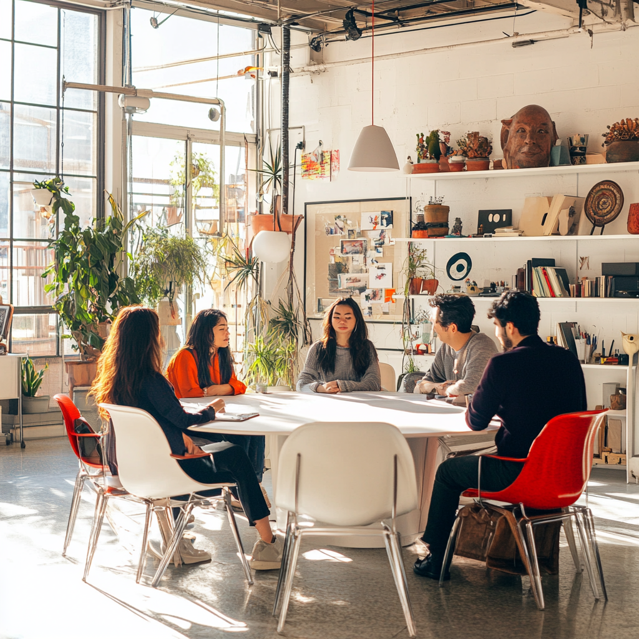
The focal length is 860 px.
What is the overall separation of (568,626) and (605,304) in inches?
137

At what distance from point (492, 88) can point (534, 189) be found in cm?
89

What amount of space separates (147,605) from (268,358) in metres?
4.16

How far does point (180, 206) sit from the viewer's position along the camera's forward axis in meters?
7.83

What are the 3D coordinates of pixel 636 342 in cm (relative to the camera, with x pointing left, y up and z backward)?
(-217, -16, -589)

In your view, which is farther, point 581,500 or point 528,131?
point 528,131

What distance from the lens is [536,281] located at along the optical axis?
6301mm

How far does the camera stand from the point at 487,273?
6.85 meters

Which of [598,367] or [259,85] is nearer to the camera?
[598,367]

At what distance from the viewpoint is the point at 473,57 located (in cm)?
686

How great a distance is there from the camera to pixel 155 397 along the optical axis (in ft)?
11.9

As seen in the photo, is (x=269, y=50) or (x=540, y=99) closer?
(x=540, y=99)

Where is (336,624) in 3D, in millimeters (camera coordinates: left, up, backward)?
(-66, -1164, -3283)

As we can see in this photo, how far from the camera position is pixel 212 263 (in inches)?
316

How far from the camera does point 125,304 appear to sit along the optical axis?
22.6ft

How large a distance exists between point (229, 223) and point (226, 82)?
133 centimetres

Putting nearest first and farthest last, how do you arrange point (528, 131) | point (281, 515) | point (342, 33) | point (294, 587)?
point (294, 587), point (281, 515), point (528, 131), point (342, 33)

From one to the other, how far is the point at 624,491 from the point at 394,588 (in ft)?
8.16

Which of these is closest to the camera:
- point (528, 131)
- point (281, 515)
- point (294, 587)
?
point (294, 587)

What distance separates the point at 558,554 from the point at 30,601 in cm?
228

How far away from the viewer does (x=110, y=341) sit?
12.2 feet

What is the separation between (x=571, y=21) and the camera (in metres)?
6.31

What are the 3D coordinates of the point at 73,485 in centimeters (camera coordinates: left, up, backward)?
(159, -108, -556)
